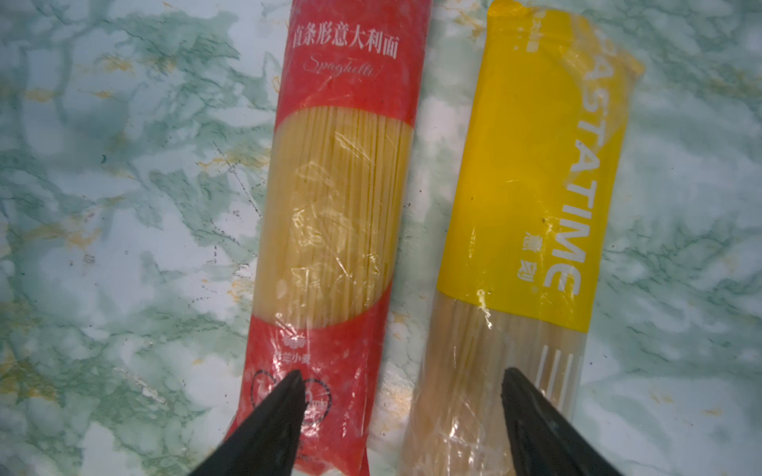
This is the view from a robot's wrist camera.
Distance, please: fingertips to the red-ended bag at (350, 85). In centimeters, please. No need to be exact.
14
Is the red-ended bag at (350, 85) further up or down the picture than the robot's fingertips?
up
